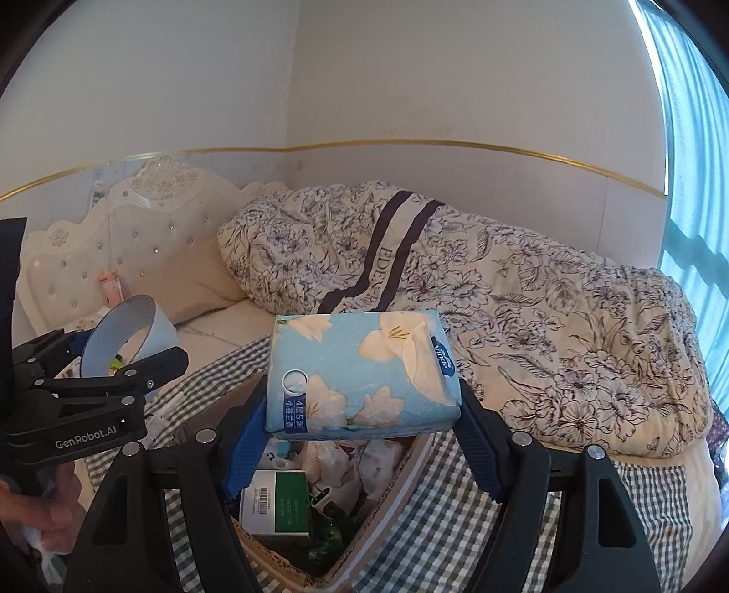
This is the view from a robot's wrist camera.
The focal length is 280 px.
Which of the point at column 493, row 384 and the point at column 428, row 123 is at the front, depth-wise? point at column 493, row 384
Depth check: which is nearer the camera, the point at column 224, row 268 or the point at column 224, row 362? point at column 224, row 362
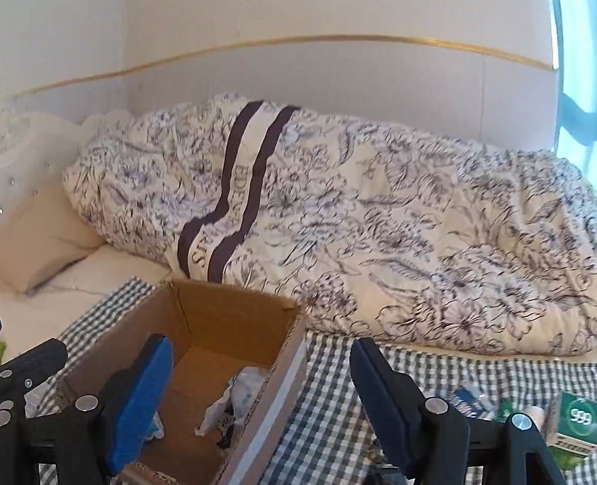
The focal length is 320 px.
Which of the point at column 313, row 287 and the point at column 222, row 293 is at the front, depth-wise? point at column 222, row 293
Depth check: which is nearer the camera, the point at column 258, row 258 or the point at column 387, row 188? point at column 258, row 258
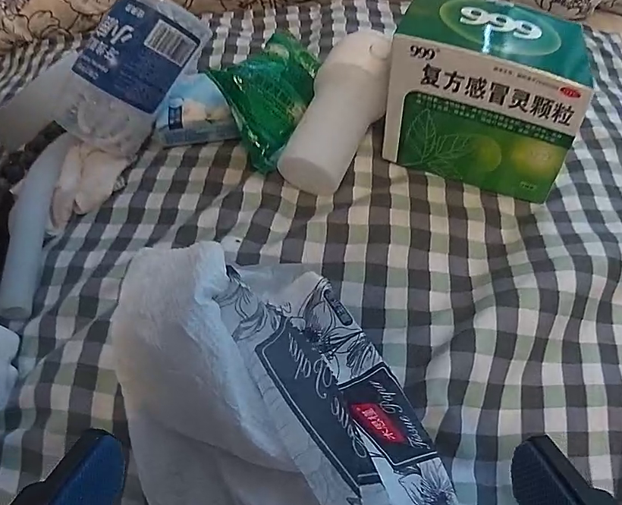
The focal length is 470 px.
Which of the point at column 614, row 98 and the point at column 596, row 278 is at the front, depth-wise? point at column 596, row 278
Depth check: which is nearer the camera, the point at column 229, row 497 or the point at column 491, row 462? point at column 229, row 497
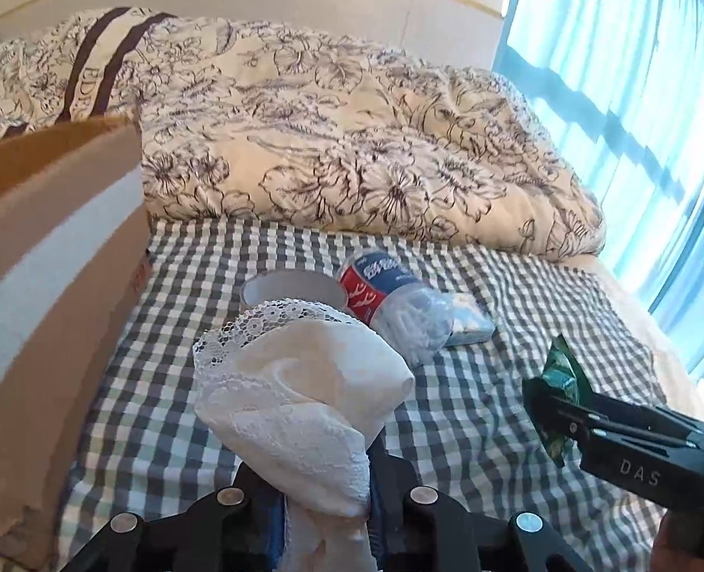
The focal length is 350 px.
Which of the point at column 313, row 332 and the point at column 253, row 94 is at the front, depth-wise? point at column 313, row 332
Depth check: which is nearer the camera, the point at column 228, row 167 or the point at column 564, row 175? point at column 228, row 167
